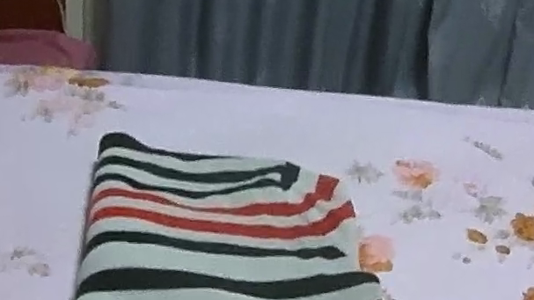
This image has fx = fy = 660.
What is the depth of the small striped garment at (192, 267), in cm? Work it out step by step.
True span ≈ 21.8 cm
Opposite edges: (79, 250), (383, 298)
Apparent span = √((383 − 79)² + (298 − 250)²) = 308 px
Distance = focal length × true span / apparent span = 660 × 21.8 / 308 = 46.7 cm
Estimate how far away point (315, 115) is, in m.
0.85
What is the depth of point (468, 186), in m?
0.71
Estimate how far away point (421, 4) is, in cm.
185.6
